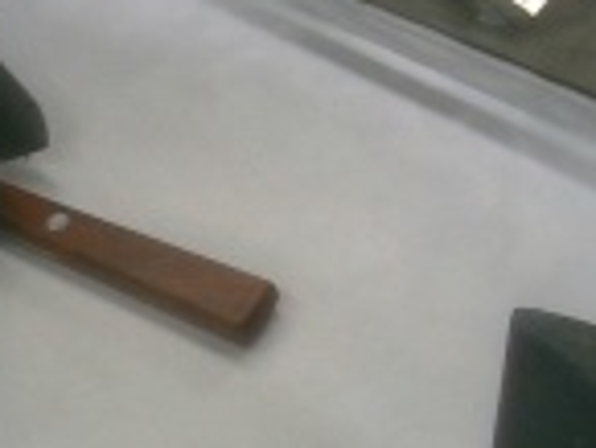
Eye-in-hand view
<question>For the surface at x=515, y=191 and the surface at x=302, y=425, whose distance to the camera is larger?</question>
<answer>surface at x=515, y=191</answer>
<question>What distance is the surface at x=487, y=359 from the camera at, in metres? Leave out the unit.</question>
<answer>0.202</answer>
<question>Find the distance between the surface at x=478, y=182 and the camera. Measure in metres. Leave out the unit.</question>
<answer>0.235</answer>
<question>How far is the surface at x=96, y=174 away from the surface at x=487, y=359, in metres? Leave out the unit.</question>
<answer>0.118</answer>
